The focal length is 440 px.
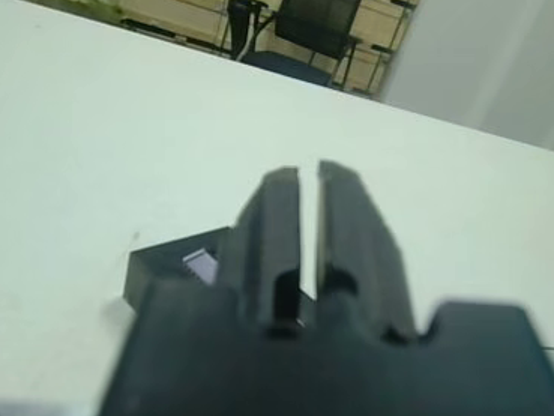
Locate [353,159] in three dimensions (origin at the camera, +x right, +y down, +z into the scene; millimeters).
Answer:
(78, -49, 449)

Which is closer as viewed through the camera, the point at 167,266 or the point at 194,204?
the point at 167,266

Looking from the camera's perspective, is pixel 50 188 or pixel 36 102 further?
pixel 36 102

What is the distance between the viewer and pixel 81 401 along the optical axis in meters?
0.158

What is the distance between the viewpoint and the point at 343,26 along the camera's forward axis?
2449 mm

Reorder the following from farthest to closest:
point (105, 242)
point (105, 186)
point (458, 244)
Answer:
point (458, 244) → point (105, 186) → point (105, 242)

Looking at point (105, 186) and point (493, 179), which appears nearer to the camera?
point (105, 186)

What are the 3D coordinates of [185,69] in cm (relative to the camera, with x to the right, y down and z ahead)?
(-11.1, -16.9, 55.1)

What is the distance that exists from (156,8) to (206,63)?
2283mm

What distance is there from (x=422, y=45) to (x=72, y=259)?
2.841m

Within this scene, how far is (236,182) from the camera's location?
334 mm

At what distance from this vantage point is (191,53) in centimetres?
63.2

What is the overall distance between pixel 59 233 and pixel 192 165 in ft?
0.406

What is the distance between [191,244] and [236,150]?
183 millimetres

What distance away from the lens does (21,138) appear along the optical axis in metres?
0.303

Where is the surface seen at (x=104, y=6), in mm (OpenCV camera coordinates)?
(-828, -969, 2193)

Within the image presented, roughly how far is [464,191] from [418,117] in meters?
0.272

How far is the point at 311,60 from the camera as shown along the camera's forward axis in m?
2.719

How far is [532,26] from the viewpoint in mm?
2566

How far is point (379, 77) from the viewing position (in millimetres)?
2947

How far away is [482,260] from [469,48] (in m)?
2.733

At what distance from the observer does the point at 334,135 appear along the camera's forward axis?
0.496 meters

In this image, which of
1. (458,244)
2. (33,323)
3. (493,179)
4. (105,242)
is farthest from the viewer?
(493,179)
